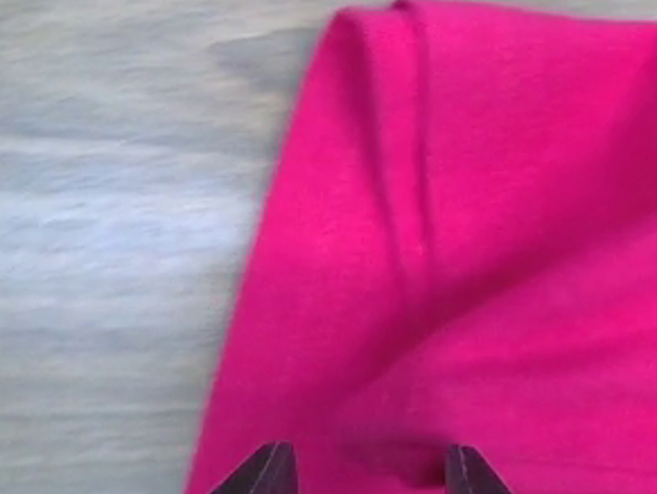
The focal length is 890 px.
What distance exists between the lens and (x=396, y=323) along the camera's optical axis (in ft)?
0.568

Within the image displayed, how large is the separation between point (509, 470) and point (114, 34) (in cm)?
11.3

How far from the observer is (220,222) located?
0.176 meters

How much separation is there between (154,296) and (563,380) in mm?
82

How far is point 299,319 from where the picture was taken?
0.174 metres

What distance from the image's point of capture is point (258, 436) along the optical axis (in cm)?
17.5

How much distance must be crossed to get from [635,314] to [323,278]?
2.40 inches

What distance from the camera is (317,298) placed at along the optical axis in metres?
0.174

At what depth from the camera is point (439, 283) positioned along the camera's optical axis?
172 millimetres

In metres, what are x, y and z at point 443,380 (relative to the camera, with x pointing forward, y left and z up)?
(0.168, -0.022, -0.026)

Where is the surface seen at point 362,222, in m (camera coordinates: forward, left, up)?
(0.173, -0.007, 0.005)

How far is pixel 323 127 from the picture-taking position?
17.3 centimetres

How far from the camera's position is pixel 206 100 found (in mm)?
174

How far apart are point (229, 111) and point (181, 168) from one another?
0.046 ft

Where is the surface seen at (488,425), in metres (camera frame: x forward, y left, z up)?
(0.169, -0.031, -0.035)

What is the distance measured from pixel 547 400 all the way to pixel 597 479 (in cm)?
2.1

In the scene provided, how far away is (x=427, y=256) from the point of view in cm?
17.2

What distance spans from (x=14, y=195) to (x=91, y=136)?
1.8 centimetres
